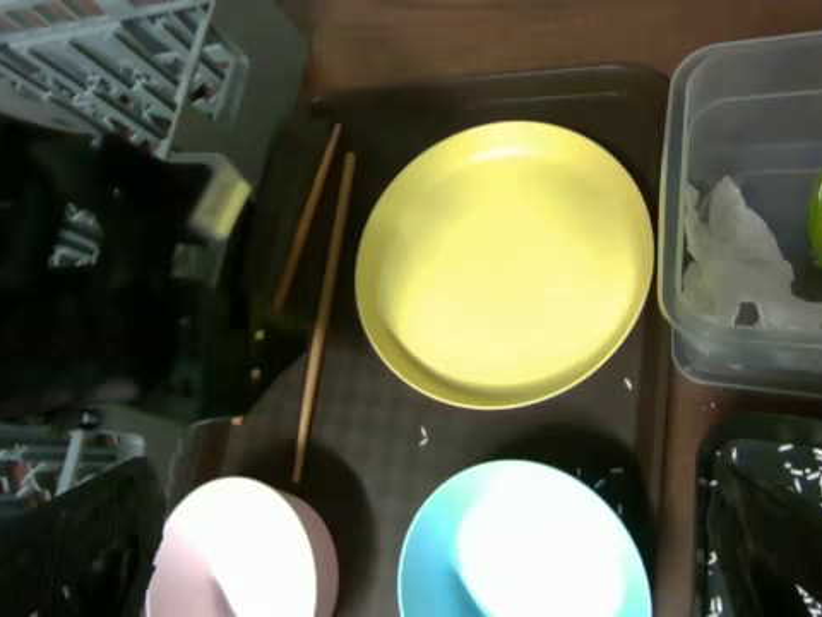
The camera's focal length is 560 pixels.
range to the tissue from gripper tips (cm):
25.2
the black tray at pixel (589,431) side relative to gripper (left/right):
right
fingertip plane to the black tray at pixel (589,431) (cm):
18.1
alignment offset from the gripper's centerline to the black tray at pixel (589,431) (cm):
8.8 right, 12.1 down
